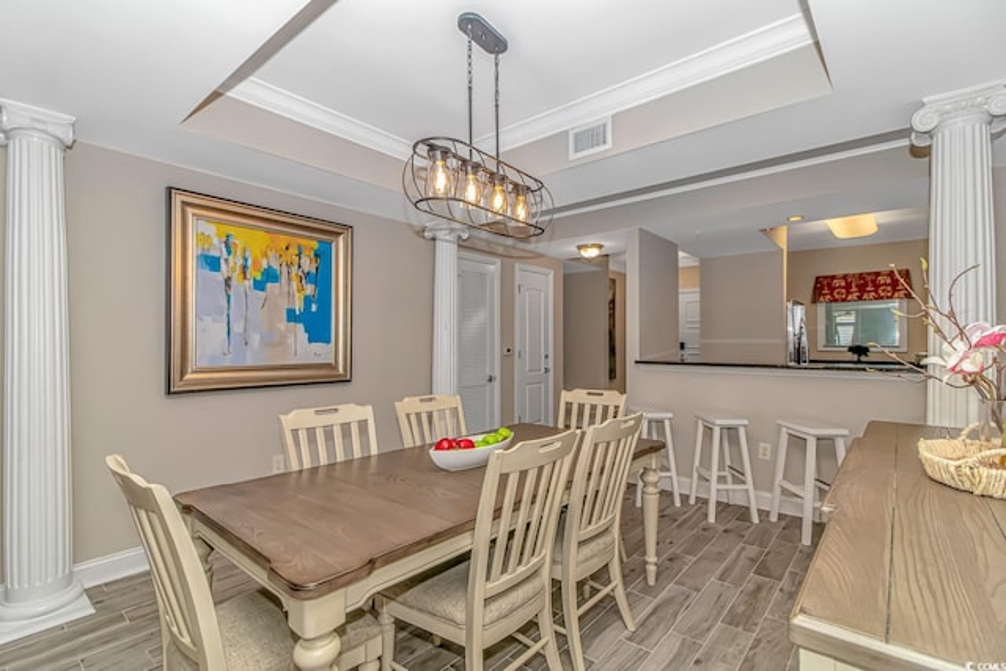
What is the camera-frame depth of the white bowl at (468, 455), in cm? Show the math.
Opposite edges: (428, 454), (512, 438)
True size across the line of sight: about 35.8 cm
Size in the image = sqrt((512 - 428)^2 + (454 - 438)^2) = 86 px
Focal length: about 490 px
Distance = focal length * true size / size in the image = 490 * 35.8 / 86 = 204.0 cm
